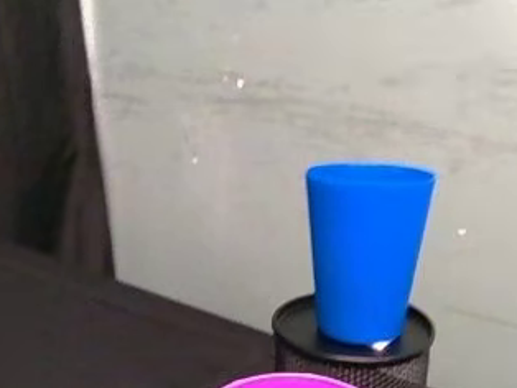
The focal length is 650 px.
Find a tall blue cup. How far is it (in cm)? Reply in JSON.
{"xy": [367, 207], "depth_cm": 29.1}
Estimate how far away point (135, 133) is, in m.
1.02
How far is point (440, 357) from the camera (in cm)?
75.9
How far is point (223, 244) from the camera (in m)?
0.95
